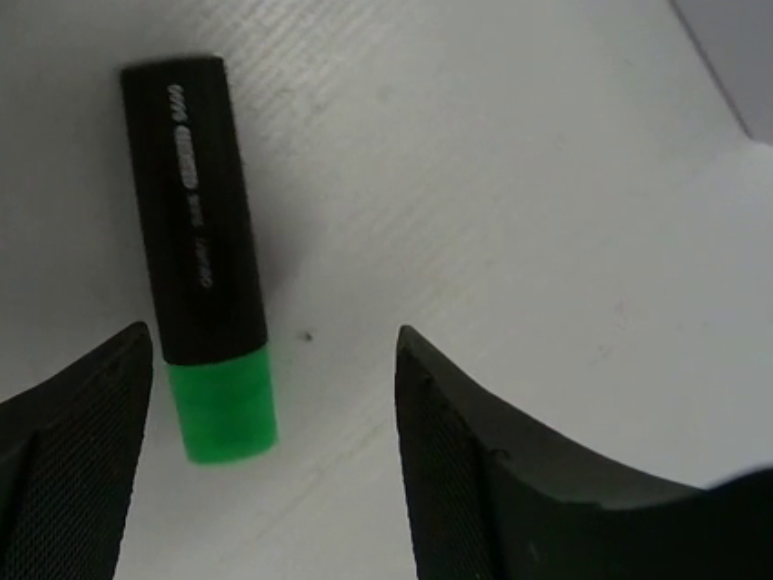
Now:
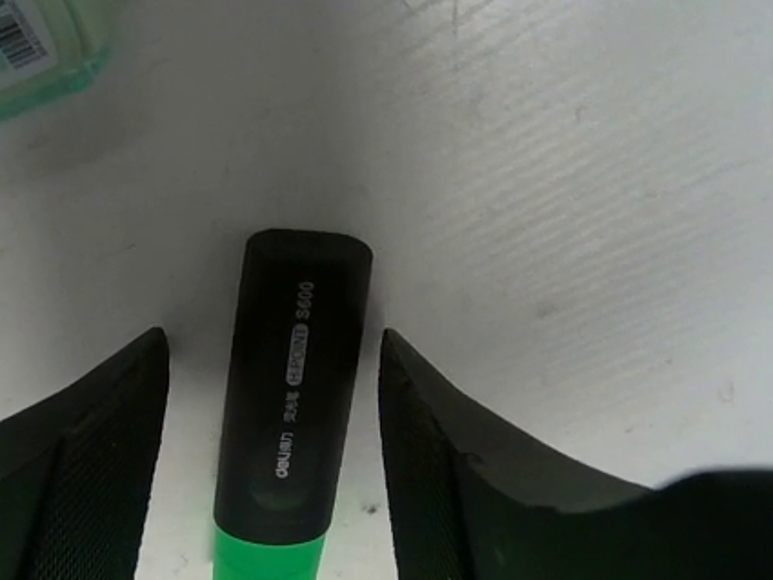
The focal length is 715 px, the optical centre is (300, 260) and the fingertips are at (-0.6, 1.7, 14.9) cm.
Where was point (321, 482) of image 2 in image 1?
[242, 283]
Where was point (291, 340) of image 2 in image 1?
[177, 143]
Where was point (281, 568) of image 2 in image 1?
[235, 389]
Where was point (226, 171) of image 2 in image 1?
[86, 17]
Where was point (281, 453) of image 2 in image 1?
[199, 261]
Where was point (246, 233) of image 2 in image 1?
[115, 68]
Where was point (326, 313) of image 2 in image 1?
[198, 112]
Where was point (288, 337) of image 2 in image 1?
[173, 141]
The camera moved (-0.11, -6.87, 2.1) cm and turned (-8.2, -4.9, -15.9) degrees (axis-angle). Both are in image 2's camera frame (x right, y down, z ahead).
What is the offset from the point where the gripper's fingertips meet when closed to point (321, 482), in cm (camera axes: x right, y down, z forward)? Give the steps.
Same point in image 1: (242, 283)
Lens distortion: small
Corrected for the turn = (242, 283) rotated by (8.2, 4.9, 15.9) degrees = (312, 173)
Disparity in y = 173 - 482 = -309 px
Pixels from centre = 173 - 260 = -87 px
Depth = (focal length * move down - pixels from centre * move ahead) / disparity = (715 * (-6.87) - (-87) * 2.1) / (-309) = (-4912.05 - (-182.7)) / (-309) = -4729.35 / (-309) = 15.3 cm
Right of the camera = (x - centre x) * depth / focal length = (321 - 300) * 15.3 / 715 = 0.4 cm
Down from the camera = (y - centre y) * depth / focal length = (482 - 260) * 15.3 / 715 = 4.8 cm
Offset = (right, down, depth) - fingertips = (0.4, 4.8, 15.3) - (-0.6, 1.7, 14.9) = (1.0, 3.1, 0.4) cm
Between the fingers? no
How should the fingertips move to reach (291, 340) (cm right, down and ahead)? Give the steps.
Same point in image 1: (177, 143)
Lens distortion: small
Corrected for the turn = (177, 143) rotated by (8.2, 4.9, 15.9) degrees = (287, 15)
Disparity in y = 15 - 340 = -325 px
Pixels from centre = 15 - 260 = -245 px
Depth = (focal length * move down - pixels from centre * move ahead) / disparity = (715 * (-6.87) - (-245) * 2.1) / (-325) = (-4912.05 - (-514.5)) / (-325) = -4397.55 / (-325) = 13.5 cm
Right of the camera = (x - centre x) * depth / focal length = (291 - 300) * 13.5 / 715 = -0.2 cm
Down from the camera = (y - centre y) * depth / focal length = (340 - 260) * 13.5 / 715 = 1.5 cm
Offset = (right, down, depth) - fingertips = (-0.2, 1.5, 13.5) - (-0.6, 1.7, 14.9) = (0.4, -0.2, -1.4) cm
Between the fingers? maybe
